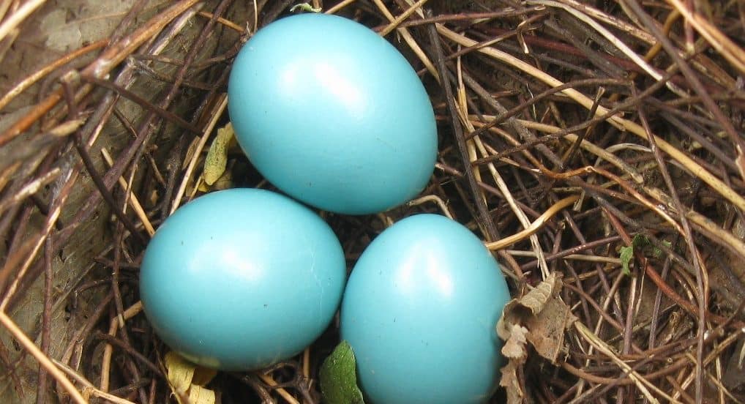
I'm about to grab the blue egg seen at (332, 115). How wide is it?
2.0 cm.
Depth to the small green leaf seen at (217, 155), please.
12.6 cm.
